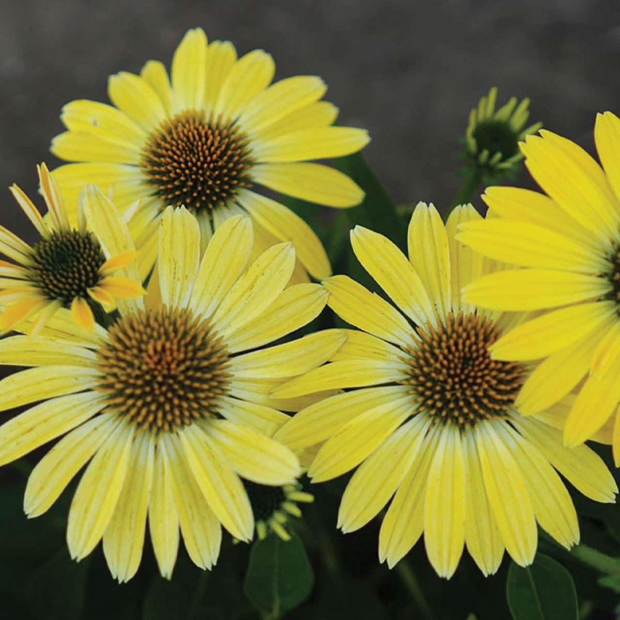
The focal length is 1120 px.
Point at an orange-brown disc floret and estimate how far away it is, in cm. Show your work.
Pixel: (162, 369)
Endpoints: (98, 360), (229, 376)
Size in the image = √((229 - 98)² + (376 - 360)²) = 132 px
Physical size ≈ 3.3 cm
Depth = focal length × physical size / size in the image = 1120 × 3.3 / 132 = 28.0 cm
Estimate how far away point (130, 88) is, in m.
0.351
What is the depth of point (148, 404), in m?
0.277
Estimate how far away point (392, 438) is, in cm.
27.5
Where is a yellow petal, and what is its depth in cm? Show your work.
Pixel: (130, 511)
Endpoints: (118, 582), (146, 432)
Size in the image = √((146 - 118)² + (582 - 432)²) = 153 px
Physical size ≈ 3.6 cm
Depth = focal length × physical size / size in the image = 1120 × 3.6 / 153 = 26.4 cm
